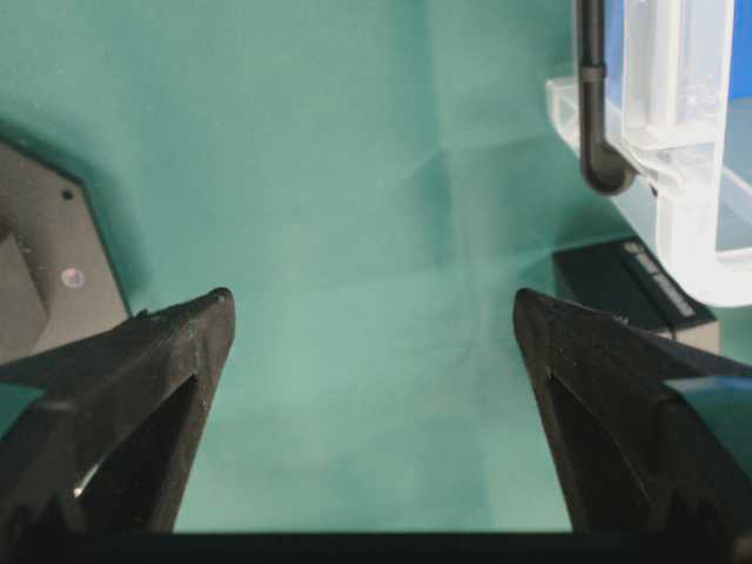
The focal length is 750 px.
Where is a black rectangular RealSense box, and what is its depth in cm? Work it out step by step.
Position in the image: (615, 276)
Edge pixels: (560, 252), (711, 311)
Apparent span = √((711 − 560)² + (311 − 252)²) = 162 px
Actual span ≈ 8.8 cm
Distance = focal length × actual span / apparent span = 750 × 8.8 / 162 = 40.7 cm
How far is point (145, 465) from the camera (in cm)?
13.2
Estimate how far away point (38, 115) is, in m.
0.366
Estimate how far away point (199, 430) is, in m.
0.147
